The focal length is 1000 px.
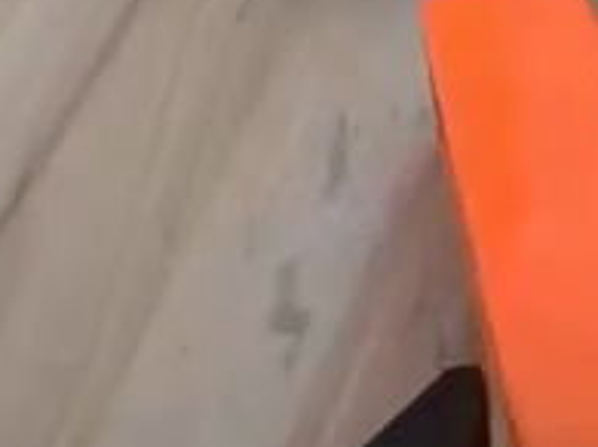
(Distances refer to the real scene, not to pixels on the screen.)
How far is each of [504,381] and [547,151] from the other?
2.4 centimetres

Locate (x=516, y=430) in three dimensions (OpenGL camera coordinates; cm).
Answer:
(1.9, -1.8, -8.5)

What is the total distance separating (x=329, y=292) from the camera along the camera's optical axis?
132 millimetres

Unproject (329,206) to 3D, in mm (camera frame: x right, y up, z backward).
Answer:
(5, 2, -138)

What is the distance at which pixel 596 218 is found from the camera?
93 mm

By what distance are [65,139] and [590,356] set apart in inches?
3.53

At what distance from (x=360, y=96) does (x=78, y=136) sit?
0.04 meters

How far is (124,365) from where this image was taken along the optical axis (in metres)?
0.13

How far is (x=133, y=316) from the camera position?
0.14 m

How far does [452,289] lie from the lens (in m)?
0.13

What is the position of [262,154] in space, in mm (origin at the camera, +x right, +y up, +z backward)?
(-4, 10, -144)

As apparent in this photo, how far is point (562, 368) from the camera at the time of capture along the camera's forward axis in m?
0.09

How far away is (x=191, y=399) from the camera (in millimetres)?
130

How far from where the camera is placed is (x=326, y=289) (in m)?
0.13

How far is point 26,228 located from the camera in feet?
0.48
